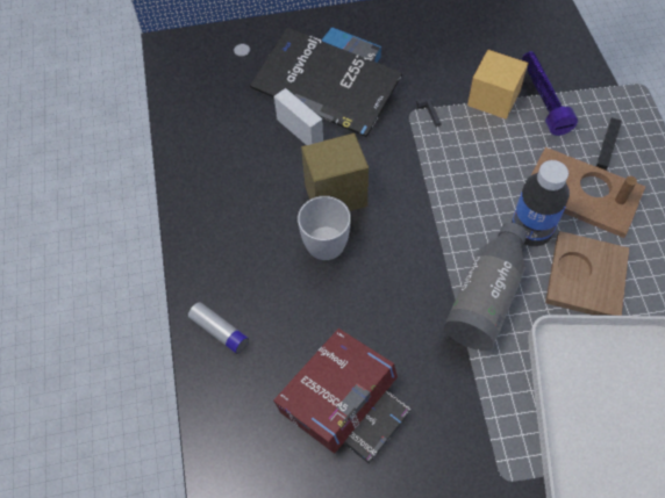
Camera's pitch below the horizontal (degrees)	60
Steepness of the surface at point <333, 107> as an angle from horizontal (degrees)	12
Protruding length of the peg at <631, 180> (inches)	1.6
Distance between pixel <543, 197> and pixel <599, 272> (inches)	4.7
